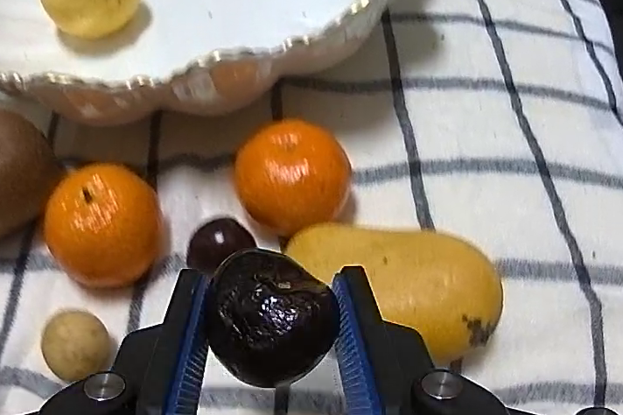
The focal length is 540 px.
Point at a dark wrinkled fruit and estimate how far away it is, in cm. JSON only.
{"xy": [269, 320], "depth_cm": 10.2}
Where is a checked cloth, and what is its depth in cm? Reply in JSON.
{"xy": [482, 118], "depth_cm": 24.8}
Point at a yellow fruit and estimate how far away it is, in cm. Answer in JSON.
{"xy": [434, 284], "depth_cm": 16.0}
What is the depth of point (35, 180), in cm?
20.7
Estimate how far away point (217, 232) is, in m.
0.194
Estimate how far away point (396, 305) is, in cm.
16.0
